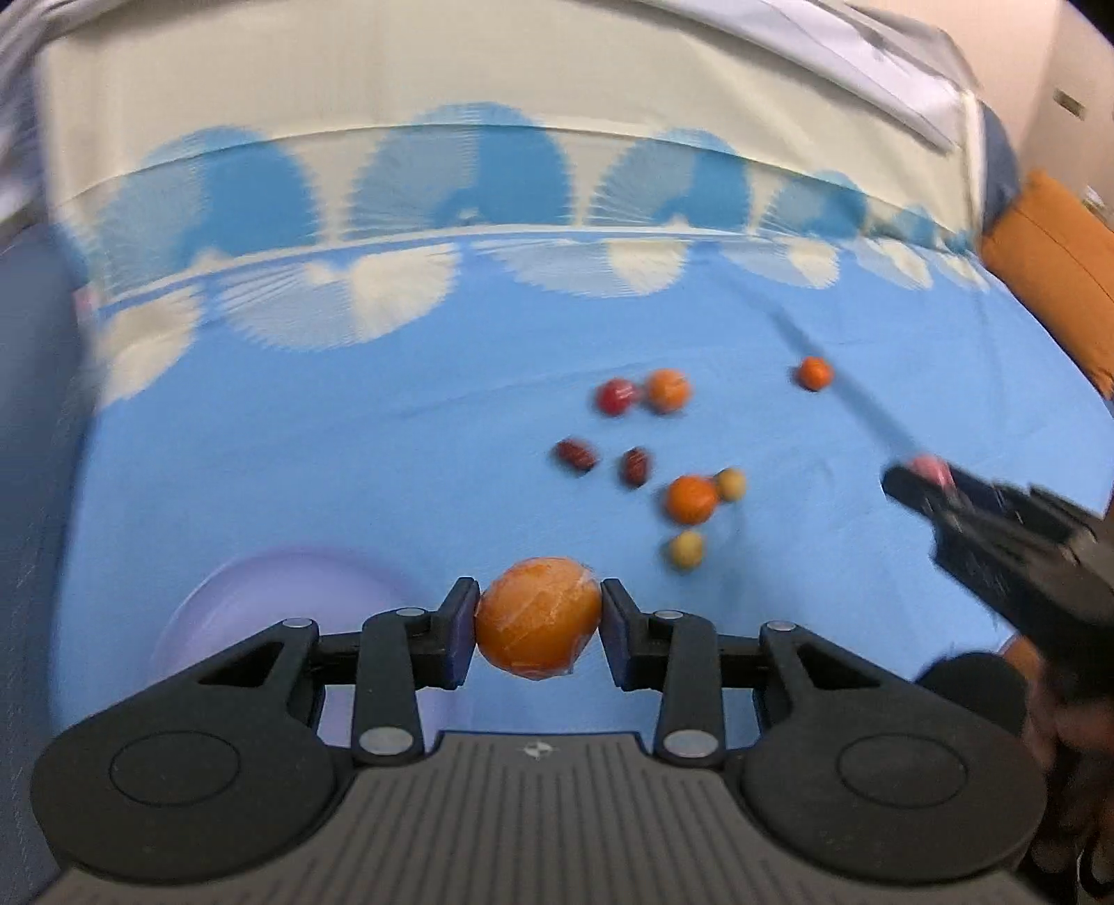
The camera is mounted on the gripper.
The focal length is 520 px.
> Tell me if the orange seen at (690, 498) is wider than 6 cm.
No
> What depth would a depth sensor at the camera report for the yellow fruit seen at (729, 482), in centimetres?
38.2
> Give me the range from the camera to the red fruit seen at (617, 394). Measure in centimetres.
42.6
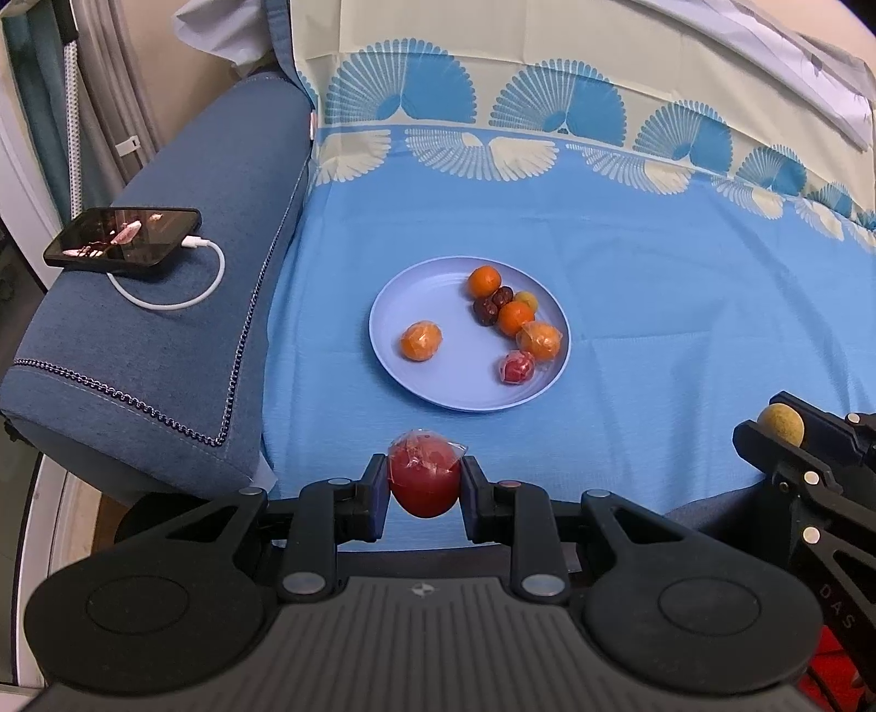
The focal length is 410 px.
> What depth would a depth sensor at the camera report for the plate seen at (460, 379), in centimetres?
37.7
> Give me the range from the camera to the blue cloth seen at (698, 305). Measure in centimetres.
44.1
